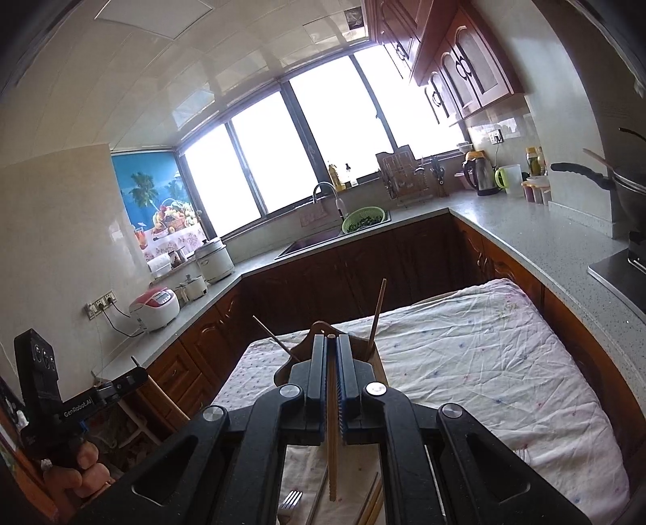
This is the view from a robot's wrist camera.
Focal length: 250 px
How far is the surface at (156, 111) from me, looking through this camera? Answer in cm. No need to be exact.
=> 126 centimetres, roughly.
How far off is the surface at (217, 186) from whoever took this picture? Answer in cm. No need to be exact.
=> It's about 226 centimetres away.
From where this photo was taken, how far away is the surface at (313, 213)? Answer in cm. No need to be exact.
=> 197 centimetres.
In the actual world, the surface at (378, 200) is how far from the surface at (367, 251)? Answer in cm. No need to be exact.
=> Looks like 58 centimetres.
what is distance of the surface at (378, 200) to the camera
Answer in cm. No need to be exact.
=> 180 centimetres from the camera.
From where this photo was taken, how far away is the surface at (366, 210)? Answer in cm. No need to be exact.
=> 168 centimetres.
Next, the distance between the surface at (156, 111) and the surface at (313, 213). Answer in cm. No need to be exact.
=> ~161 centimetres
